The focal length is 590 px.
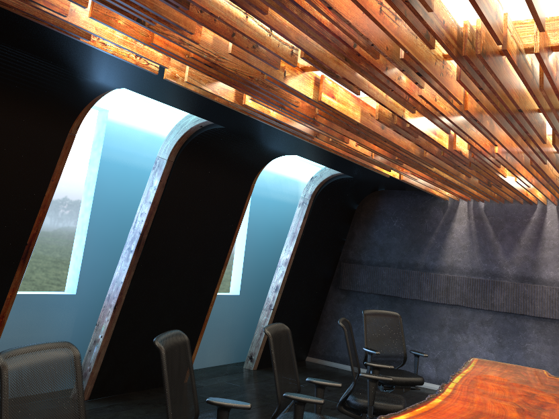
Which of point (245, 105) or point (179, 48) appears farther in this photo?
point (245, 105)

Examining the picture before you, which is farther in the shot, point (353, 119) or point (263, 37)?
point (353, 119)

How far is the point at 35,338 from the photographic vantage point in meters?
6.73

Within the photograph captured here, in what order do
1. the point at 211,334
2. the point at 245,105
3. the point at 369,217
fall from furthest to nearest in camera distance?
the point at 369,217 → the point at 211,334 → the point at 245,105

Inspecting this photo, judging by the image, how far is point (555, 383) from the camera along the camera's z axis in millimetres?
6257

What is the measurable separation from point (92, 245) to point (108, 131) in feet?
4.58

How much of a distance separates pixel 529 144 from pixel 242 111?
248 cm

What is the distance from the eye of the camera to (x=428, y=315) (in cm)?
986

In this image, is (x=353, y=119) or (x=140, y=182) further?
(x=140, y=182)

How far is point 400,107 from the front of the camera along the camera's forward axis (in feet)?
14.9

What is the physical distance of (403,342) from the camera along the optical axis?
7626mm

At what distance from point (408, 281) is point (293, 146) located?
13.5 feet

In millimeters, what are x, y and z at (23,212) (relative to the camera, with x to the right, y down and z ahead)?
(-2279, 23, 5317)

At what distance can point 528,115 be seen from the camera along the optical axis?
13.9 ft

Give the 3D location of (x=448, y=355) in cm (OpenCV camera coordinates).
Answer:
(262, 223, 965)

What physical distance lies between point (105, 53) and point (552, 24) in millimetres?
2958

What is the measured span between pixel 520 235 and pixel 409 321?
88.7 inches

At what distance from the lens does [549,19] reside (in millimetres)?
3272

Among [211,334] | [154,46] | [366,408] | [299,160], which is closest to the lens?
[154,46]

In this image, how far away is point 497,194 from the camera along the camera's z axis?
27.4 ft

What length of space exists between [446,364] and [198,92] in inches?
272

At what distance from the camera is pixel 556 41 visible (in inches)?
128

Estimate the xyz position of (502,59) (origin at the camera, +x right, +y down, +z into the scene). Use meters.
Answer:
(1.36, -0.91, 3.50)
